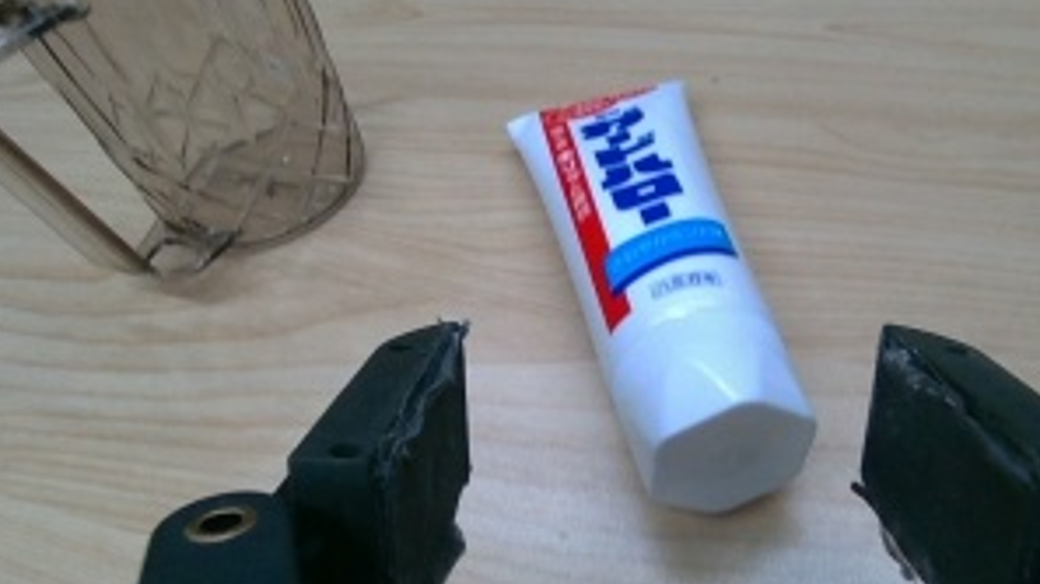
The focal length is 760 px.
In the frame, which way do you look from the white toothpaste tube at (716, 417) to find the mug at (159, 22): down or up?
up
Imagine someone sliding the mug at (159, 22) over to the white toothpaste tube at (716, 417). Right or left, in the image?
right
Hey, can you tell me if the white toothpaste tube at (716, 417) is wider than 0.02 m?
yes
